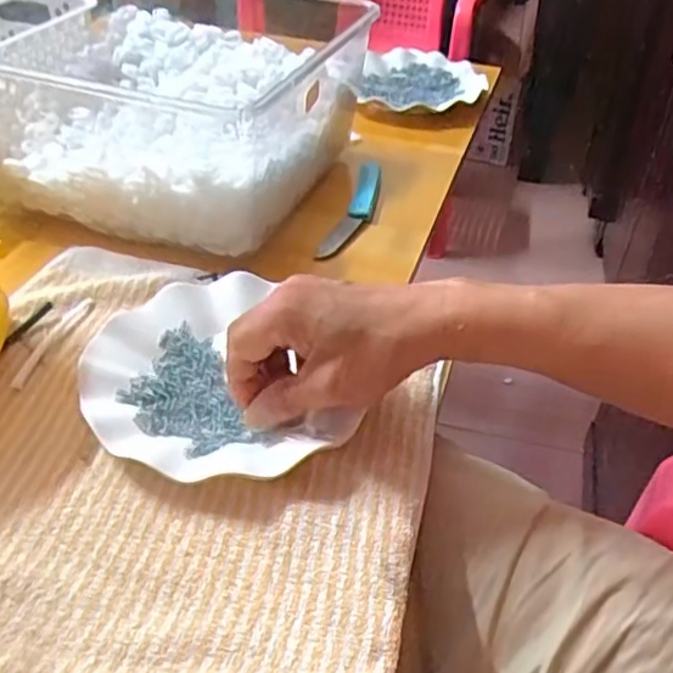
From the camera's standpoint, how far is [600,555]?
1.335 feet

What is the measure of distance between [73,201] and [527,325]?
0.396 m

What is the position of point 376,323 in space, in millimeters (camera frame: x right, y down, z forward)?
(22, -7, 373)

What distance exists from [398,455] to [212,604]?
13.7cm

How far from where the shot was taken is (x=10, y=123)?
0.621 m

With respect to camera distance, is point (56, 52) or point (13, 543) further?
point (56, 52)

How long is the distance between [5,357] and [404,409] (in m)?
0.274

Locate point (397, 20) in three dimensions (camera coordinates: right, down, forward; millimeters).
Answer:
(140, -710, 1596)

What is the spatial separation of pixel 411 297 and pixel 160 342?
0.635 ft

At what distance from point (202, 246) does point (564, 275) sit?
1.137 metres

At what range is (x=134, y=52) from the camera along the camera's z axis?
2.379 ft

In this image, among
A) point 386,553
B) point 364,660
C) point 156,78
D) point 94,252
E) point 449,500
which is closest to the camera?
point 364,660

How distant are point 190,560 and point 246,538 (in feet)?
0.101

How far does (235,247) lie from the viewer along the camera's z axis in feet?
1.881

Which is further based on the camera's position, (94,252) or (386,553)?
(94,252)

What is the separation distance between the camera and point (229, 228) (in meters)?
0.556

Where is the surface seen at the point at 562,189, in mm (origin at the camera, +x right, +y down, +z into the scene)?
(537, -347, 1633)

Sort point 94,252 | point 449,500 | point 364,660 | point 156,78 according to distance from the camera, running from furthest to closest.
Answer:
1. point 156,78
2. point 94,252
3. point 449,500
4. point 364,660

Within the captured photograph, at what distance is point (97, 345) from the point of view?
1.542 feet

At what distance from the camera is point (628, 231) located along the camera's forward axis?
1560mm

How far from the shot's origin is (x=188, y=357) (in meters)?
0.478

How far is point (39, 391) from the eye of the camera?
46.8 centimetres
